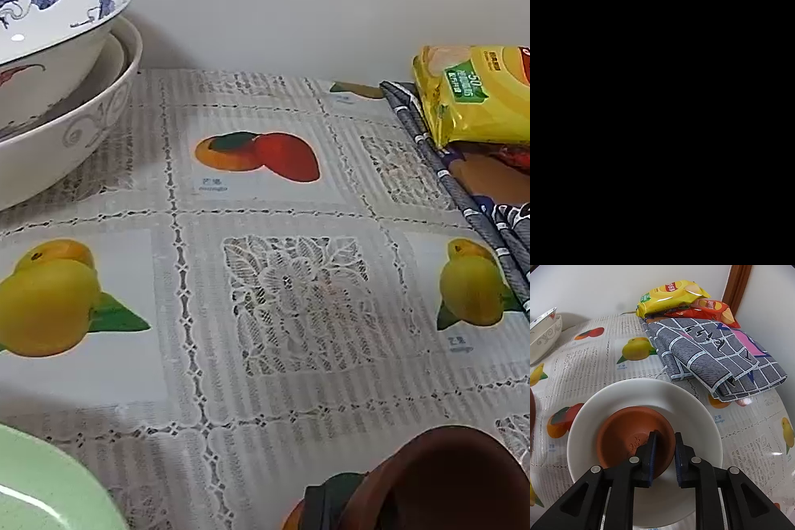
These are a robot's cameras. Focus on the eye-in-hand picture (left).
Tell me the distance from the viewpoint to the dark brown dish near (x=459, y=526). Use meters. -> Approx. 0.11 meters
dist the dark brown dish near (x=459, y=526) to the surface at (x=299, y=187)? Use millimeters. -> Approx. 239 millimeters
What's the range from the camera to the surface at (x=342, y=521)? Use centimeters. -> Approx. 9 centimeters
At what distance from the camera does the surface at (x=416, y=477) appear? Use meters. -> Approx. 0.11 meters
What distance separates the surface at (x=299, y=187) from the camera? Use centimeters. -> Approx. 31 centimeters
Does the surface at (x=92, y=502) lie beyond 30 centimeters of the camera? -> Nope
